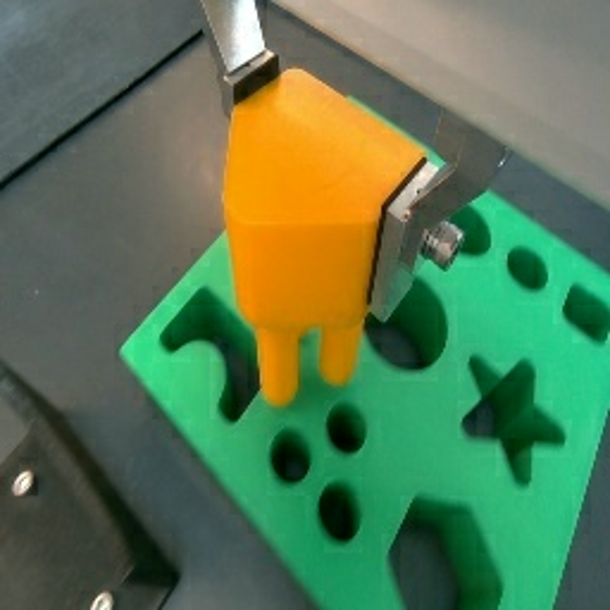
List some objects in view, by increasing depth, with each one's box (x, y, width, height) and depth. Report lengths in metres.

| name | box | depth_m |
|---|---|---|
| black plastic part | [0, 365, 176, 245] | 0.211 |
| green shape sorting board | [122, 193, 488, 417] | 0.249 |

